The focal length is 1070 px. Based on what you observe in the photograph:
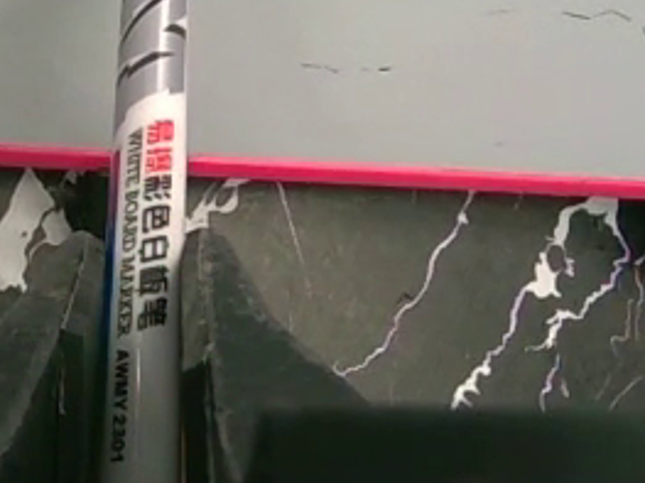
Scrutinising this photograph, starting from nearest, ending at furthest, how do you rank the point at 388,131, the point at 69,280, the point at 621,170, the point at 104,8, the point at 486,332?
the point at 69,280, the point at 104,8, the point at 388,131, the point at 621,170, the point at 486,332

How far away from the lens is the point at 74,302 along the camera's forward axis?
0.375 ft

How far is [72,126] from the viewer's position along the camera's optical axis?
0.224m

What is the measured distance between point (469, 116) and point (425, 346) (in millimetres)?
69

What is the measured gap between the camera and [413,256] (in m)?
0.285

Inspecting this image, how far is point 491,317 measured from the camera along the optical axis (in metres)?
0.292

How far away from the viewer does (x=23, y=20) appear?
0.658 ft

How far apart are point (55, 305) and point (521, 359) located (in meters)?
0.200

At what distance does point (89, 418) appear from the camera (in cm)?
10.9

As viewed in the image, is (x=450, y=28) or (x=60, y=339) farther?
(x=450, y=28)

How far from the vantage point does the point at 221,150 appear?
0.239 metres

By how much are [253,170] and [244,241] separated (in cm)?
2.9

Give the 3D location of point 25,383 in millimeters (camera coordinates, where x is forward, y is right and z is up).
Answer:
(90, -25, -12)

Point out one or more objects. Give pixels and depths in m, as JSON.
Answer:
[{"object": "grey whiteboard marker", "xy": [150, 111], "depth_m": 0.140}]

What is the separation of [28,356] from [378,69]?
14.5 centimetres

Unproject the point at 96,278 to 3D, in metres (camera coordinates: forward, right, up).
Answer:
(0.125, -0.027, -0.004)

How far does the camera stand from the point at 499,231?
0.963 feet

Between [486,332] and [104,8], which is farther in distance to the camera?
[486,332]
